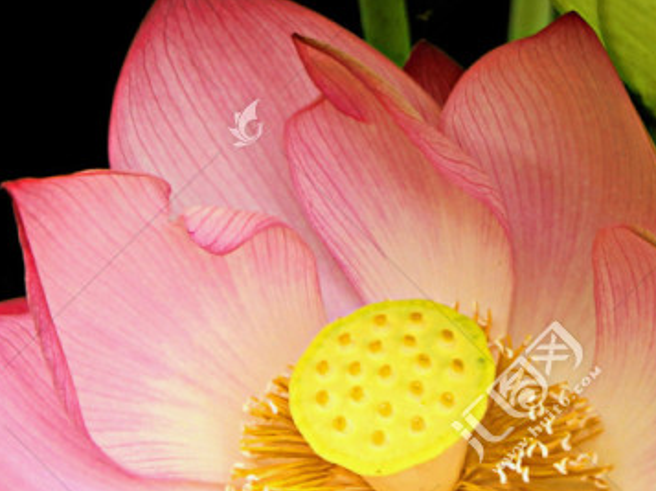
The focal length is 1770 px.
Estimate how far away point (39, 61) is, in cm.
48.8
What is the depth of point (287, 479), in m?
0.386
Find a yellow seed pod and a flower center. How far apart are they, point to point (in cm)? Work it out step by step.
Yellow seed pod: at (392, 387), depth ≈ 35.2 cm
Flower center: at (412, 471), depth ≈ 36.8 cm
Gap across the image ≈ 1.8 cm
Depth gap = 36.8 − 35.2 = 1.6 cm
Total distance = √(gap across the image² + depth gap²) = √(1.8² + 1.6²) = 2.4 cm
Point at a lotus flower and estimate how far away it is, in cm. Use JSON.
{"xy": [383, 433], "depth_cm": 35.3}
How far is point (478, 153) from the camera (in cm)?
33.9
